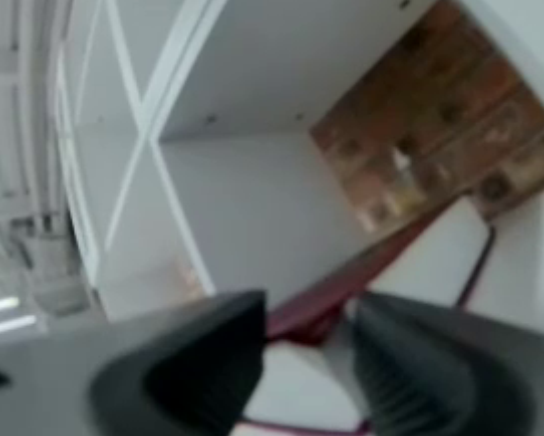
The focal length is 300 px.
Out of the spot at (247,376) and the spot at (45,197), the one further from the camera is the spot at (45,197).
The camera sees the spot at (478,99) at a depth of 11.3 inches.
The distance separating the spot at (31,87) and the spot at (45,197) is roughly 34.8 inches.
